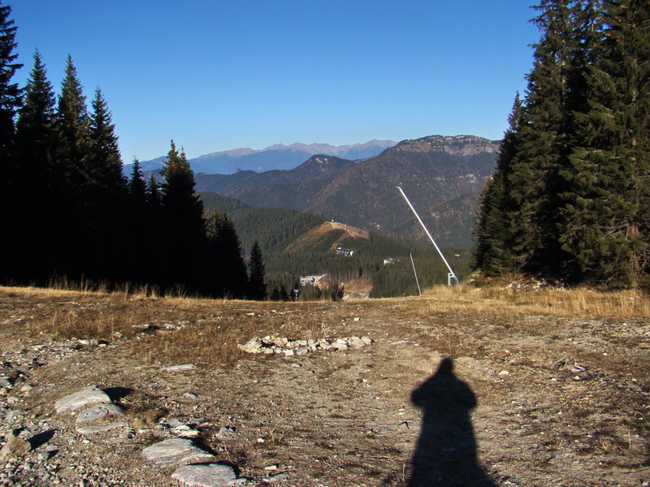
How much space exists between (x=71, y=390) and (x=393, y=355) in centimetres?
517

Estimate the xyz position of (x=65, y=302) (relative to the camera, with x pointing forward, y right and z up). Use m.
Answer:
(11.71, -6.95, -1.58)

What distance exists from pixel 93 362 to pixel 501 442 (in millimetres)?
6255

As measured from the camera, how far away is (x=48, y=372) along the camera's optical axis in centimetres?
657

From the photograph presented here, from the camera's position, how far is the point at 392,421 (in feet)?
17.0

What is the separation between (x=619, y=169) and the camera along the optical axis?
51.6 ft

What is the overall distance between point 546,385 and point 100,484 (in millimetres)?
5557

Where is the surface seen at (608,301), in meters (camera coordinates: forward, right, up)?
(12.60, 8.53, -1.75)

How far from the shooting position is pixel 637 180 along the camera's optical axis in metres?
15.0

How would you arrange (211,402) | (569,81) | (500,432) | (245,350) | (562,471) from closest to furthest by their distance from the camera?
(562,471) → (500,432) → (211,402) → (245,350) → (569,81)

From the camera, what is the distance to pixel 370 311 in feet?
43.0

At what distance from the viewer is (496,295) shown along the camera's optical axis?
17554 mm

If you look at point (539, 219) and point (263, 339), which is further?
point (539, 219)

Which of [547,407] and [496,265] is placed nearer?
[547,407]

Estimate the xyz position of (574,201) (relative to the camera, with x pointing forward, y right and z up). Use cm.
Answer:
(2112, 1250, 209)

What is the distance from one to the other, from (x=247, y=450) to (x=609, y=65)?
1859cm

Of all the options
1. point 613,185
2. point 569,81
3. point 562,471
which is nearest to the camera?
point 562,471

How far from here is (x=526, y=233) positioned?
26451 millimetres

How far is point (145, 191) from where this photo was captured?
41553 mm

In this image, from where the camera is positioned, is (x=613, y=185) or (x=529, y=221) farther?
(x=529, y=221)

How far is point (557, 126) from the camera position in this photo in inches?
957

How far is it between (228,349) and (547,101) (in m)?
23.6

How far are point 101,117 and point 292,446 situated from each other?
41.7 metres
